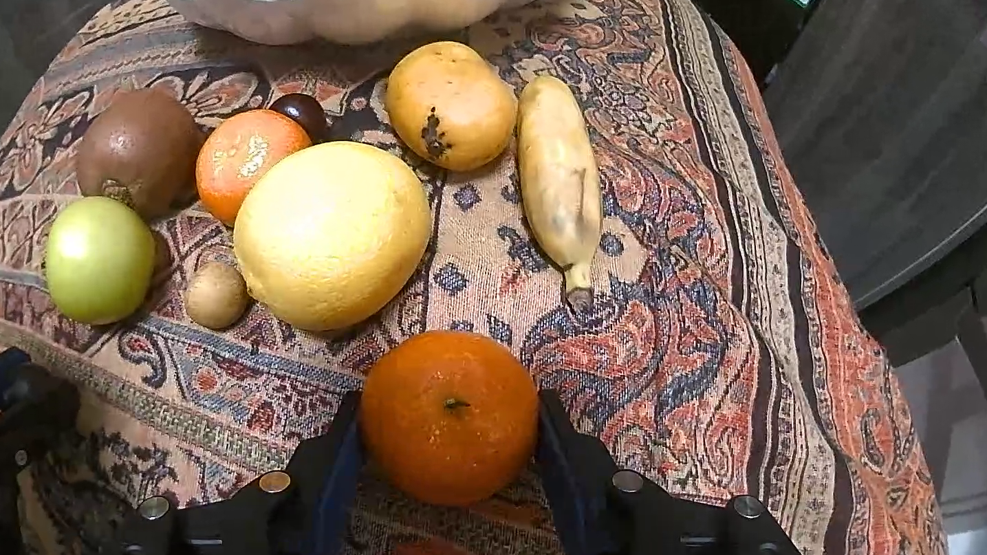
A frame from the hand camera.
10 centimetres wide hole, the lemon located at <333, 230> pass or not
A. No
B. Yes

B

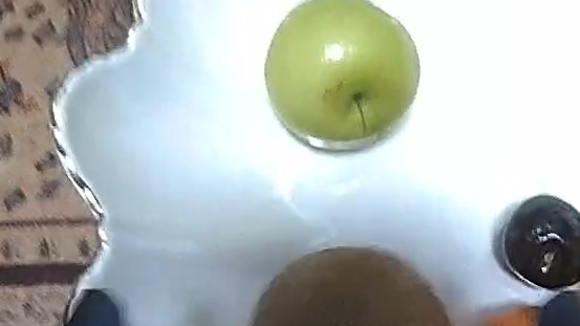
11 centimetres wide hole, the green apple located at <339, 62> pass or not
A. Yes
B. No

A

